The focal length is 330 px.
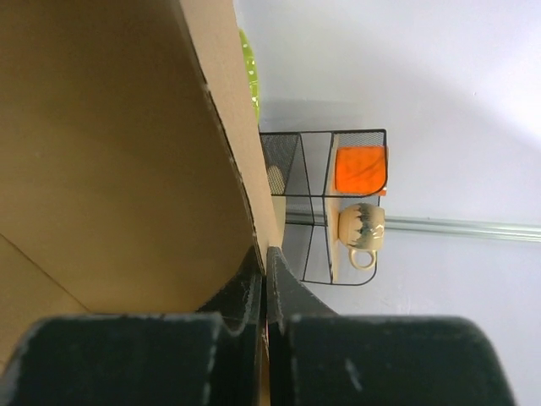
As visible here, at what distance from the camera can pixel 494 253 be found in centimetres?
74.3

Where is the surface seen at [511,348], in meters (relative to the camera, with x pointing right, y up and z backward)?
(0.456, -0.272, -0.614)

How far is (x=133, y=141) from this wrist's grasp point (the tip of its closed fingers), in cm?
7.9

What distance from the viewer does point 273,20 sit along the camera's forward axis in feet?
1.79

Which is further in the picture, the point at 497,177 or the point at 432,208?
the point at 432,208

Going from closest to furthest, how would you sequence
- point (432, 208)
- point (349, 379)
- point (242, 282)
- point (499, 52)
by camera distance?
point (349, 379)
point (242, 282)
point (499, 52)
point (432, 208)

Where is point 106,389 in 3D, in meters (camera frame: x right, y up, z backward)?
(-0.015, -0.017, -0.030)

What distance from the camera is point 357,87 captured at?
601 mm

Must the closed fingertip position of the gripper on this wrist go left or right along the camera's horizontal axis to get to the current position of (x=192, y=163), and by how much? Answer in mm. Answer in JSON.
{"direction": "left", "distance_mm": 34}

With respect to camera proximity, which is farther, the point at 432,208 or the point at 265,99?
the point at 432,208

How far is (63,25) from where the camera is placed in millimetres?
125

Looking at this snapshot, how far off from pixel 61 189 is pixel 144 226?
0.164 ft

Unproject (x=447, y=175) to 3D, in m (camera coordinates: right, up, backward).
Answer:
(0.380, 0.060, -0.698)

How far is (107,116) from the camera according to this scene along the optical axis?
0.15m

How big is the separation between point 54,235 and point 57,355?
0.21m

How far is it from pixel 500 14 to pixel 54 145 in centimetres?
58.4

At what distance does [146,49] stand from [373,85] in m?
0.54

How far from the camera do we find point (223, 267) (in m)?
0.19

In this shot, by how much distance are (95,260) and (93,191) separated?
2.48 inches

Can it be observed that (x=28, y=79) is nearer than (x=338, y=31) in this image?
Yes

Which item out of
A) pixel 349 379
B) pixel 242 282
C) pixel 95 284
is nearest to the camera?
pixel 349 379

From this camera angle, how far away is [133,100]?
14.0cm

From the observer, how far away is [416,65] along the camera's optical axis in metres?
0.55

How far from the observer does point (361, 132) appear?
1.915 feet

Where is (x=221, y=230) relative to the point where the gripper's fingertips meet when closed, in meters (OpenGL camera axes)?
(-0.023, 0.007, -0.027)

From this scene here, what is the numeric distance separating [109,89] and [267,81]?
1.755 ft

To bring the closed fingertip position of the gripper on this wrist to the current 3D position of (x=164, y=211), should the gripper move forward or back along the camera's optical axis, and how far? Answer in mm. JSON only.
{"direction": "forward", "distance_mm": 28}
